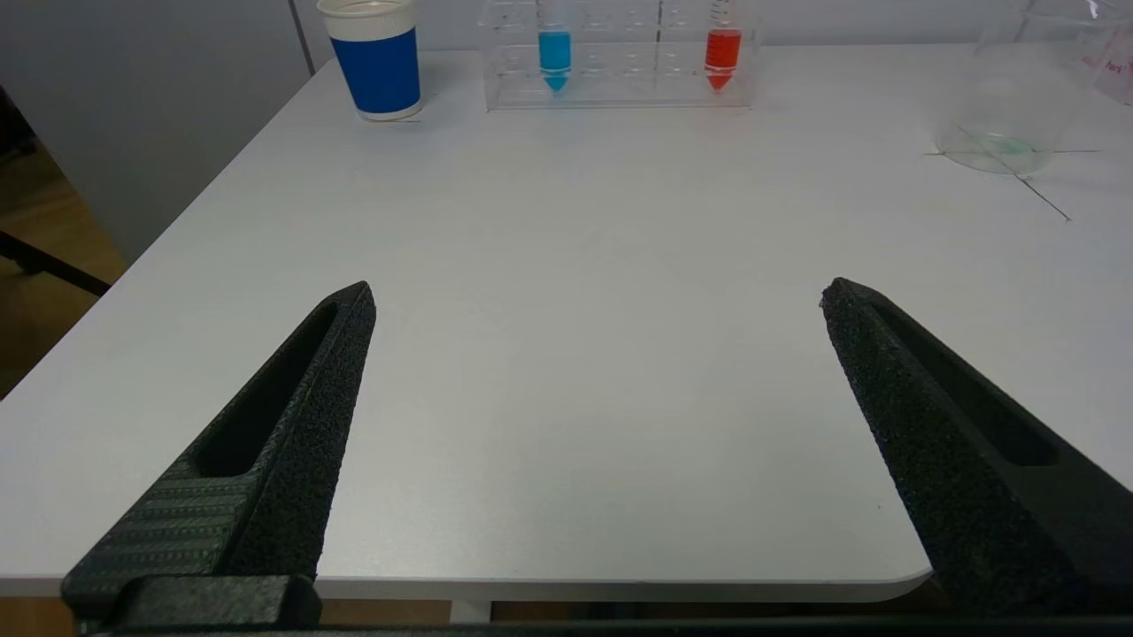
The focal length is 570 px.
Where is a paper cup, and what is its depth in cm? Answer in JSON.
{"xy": [387, 45], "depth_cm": 47.8}
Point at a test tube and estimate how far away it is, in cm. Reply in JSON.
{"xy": [556, 58], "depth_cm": 51.2}
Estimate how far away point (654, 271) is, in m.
0.35
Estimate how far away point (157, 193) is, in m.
0.89
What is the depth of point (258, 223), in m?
0.40
